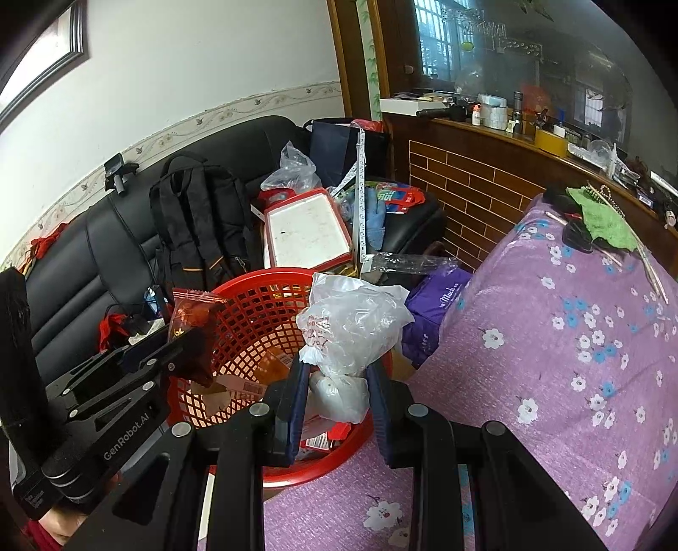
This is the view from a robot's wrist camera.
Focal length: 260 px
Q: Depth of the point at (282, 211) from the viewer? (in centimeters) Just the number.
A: 79.7
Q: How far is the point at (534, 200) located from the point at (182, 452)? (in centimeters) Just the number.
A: 72.5
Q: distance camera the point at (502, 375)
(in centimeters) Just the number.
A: 19.1
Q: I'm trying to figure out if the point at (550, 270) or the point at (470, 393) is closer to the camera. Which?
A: point at (470, 393)
